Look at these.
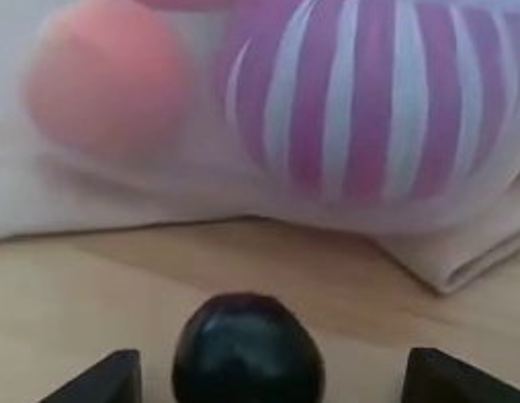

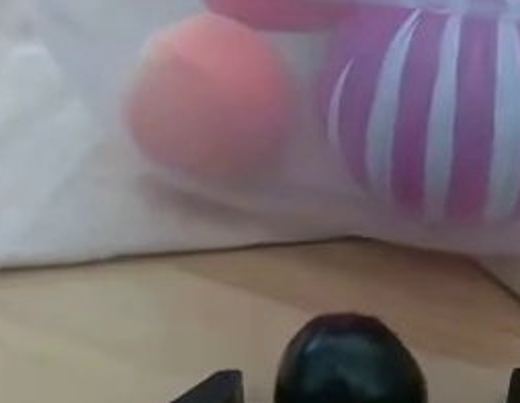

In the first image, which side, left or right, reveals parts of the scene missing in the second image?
Right
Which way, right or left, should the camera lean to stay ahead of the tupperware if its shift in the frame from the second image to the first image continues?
Left
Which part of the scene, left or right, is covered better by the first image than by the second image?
Right
